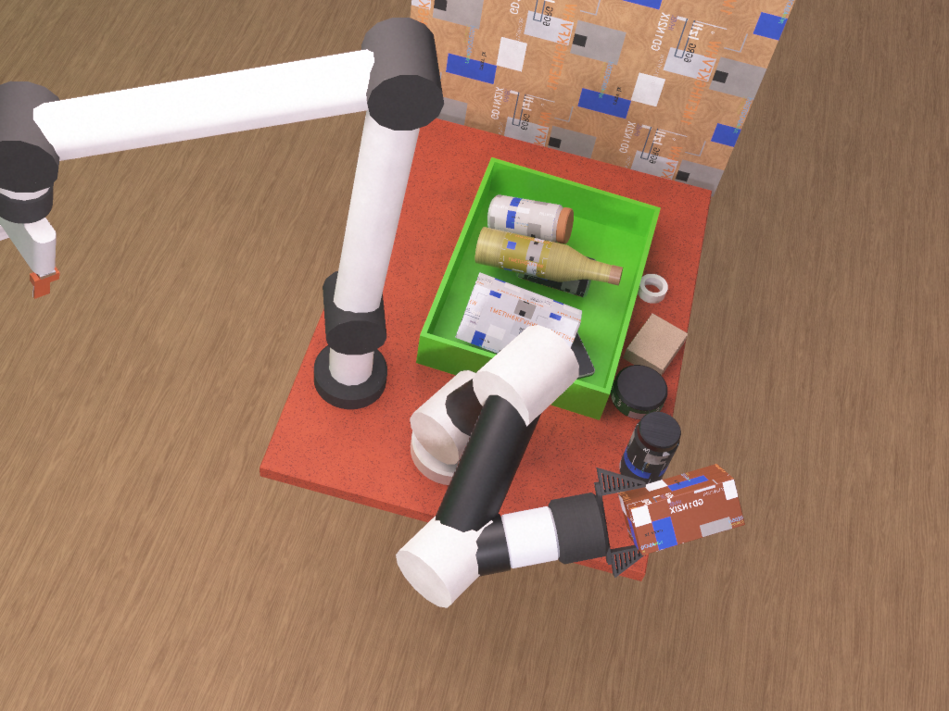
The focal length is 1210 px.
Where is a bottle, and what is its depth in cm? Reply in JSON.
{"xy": [540, 258], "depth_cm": 189.4}
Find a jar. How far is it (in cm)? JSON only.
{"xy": [531, 218], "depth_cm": 194.5}
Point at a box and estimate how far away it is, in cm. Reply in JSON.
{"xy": [655, 344], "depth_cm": 193.3}
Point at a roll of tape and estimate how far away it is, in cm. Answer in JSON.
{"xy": [656, 282], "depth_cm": 203.2}
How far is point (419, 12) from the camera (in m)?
2.053
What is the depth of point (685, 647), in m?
2.644
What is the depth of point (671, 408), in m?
1.901
